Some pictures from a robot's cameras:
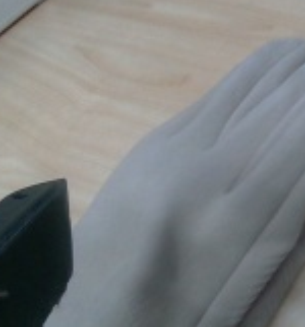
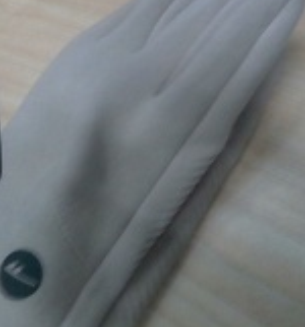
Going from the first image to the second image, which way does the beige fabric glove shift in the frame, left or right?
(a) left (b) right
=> a
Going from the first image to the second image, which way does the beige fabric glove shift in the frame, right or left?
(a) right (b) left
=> b
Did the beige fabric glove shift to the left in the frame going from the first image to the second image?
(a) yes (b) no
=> a
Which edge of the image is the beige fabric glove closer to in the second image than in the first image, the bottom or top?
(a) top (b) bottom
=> a
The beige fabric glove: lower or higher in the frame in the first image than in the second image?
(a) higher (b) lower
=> b
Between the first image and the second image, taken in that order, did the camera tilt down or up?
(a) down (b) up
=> a
